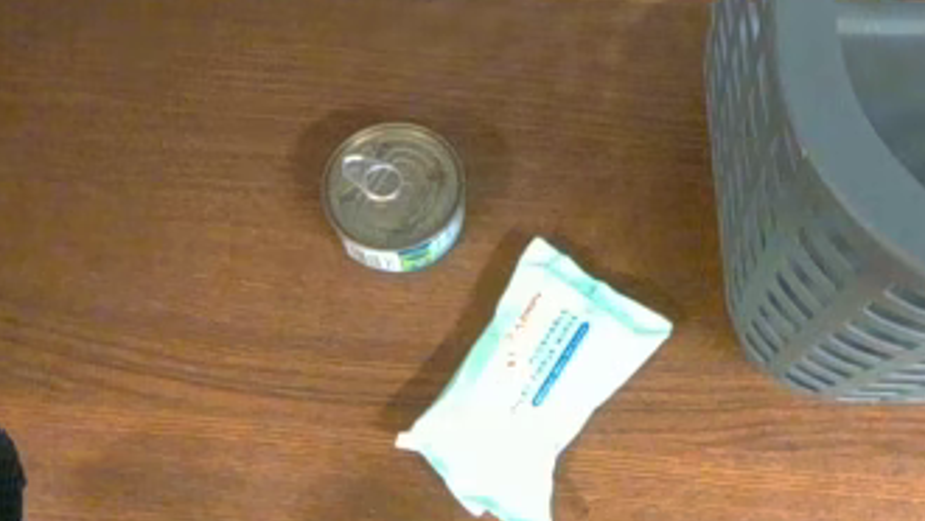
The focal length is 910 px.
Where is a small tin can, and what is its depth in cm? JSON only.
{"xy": [393, 180], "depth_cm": 48.5}
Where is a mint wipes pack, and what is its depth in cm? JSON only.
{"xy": [567, 340], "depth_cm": 45.0}
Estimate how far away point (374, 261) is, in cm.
48.4
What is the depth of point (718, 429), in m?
0.458
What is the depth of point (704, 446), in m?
0.454
